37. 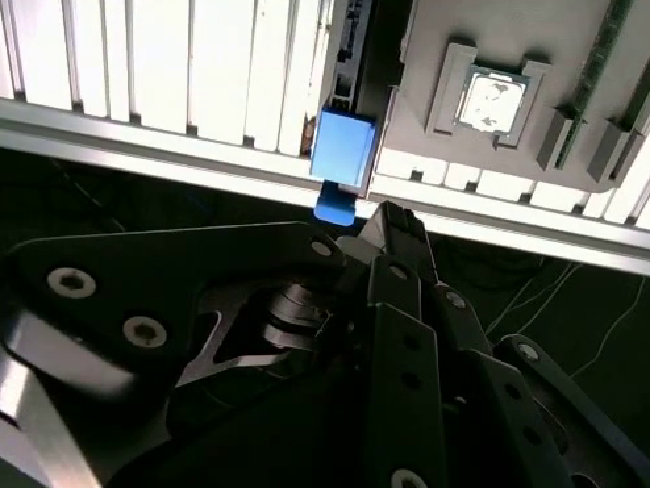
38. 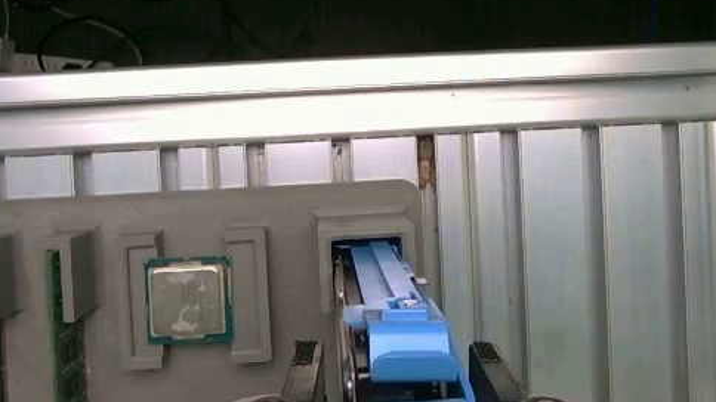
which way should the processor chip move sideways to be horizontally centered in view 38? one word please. Right
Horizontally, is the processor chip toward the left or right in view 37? Right
